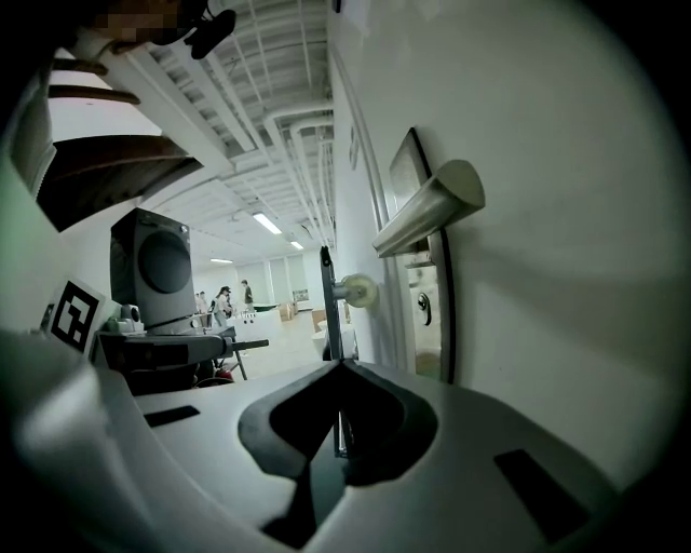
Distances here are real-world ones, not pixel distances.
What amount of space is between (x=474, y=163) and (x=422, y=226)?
7.9 centimetres

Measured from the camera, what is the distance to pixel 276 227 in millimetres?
3185

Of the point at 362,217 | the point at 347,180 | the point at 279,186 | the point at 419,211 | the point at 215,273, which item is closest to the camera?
the point at 419,211

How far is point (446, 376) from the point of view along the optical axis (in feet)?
0.48

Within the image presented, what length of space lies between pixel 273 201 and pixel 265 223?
1.416ft

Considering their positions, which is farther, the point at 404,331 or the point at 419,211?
the point at 404,331

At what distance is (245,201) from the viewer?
2.42 meters

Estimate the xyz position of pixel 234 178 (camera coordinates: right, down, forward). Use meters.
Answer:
(-1.217, -1.154, 1.463)

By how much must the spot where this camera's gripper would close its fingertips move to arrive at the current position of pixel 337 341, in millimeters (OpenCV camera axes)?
(-11, 145, 406)

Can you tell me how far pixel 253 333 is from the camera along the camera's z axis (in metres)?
3.64

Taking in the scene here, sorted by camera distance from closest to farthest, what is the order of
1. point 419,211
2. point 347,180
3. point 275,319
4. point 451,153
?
point 419,211 → point 451,153 → point 347,180 → point 275,319

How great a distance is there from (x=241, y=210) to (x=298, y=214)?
1.25m

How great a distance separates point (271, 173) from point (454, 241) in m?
2.47

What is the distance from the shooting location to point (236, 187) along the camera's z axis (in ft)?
6.51

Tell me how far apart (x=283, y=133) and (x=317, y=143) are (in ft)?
1.01

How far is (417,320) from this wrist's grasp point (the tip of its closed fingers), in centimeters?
13.3

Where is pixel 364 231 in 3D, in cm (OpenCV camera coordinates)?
(9.0, -20.6, 66.2)

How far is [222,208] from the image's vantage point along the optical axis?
2.27 meters

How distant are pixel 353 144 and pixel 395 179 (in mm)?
477

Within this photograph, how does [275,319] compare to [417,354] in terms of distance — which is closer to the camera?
[417,354]

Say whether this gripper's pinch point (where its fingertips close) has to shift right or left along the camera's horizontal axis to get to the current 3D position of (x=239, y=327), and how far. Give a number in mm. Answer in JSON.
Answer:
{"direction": "left", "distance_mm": 2577}

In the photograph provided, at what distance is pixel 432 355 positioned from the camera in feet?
0.54

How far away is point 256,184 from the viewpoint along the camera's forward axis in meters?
1.98

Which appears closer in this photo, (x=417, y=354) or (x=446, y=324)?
(x=446, y=324)

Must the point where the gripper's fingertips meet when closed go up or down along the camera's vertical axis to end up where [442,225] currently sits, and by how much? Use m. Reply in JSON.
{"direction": "up", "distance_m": 0.080}

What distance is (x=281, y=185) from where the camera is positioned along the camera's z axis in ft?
7.25

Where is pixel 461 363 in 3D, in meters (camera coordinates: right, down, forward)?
(0.117, 0.082, 0.130)
